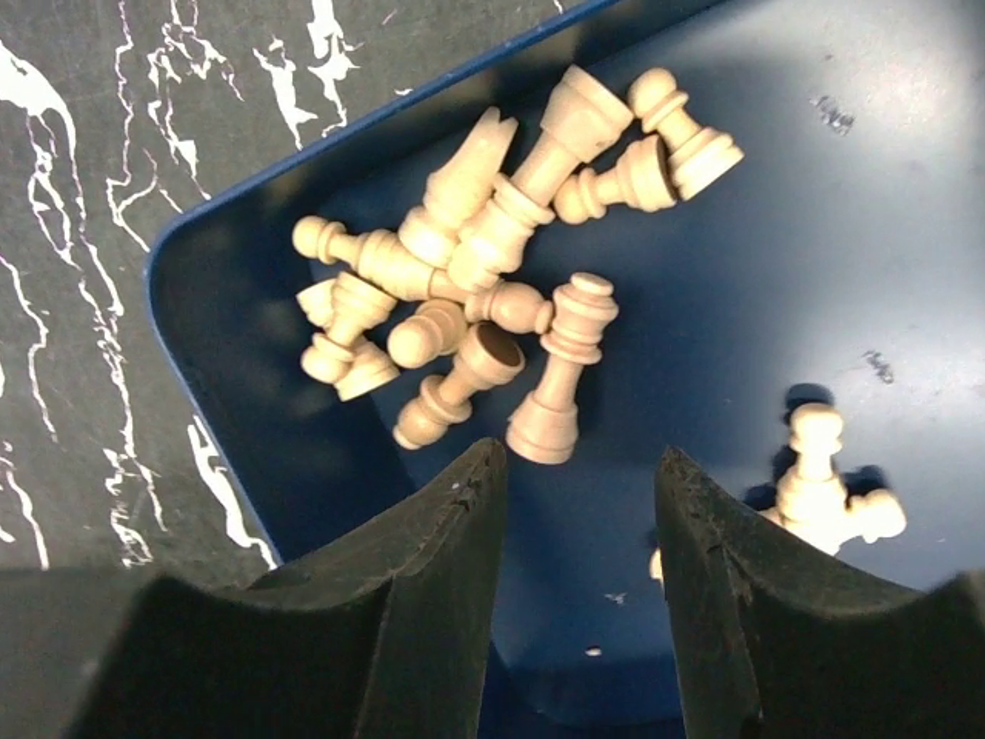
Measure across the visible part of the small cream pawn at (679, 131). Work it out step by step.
Actual size ≈ 2.6 cm
Edges: (639, 78), (715, 179)
Apparent size = sqrt((715 - 639)^2 + (179 - 78)^2) = 126 px
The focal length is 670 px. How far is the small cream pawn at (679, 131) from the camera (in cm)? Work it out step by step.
Distance = focal length * actual size / apparent size = 670 * 2.6 / 126 = 13.8 cm
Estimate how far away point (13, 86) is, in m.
0.189
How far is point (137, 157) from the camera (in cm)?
18.8
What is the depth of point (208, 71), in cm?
17.5
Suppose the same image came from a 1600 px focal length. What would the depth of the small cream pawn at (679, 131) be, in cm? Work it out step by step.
Distance = focal length * actual size / apparent size = 1600 * 2.6 / 126 = 33.0 cm
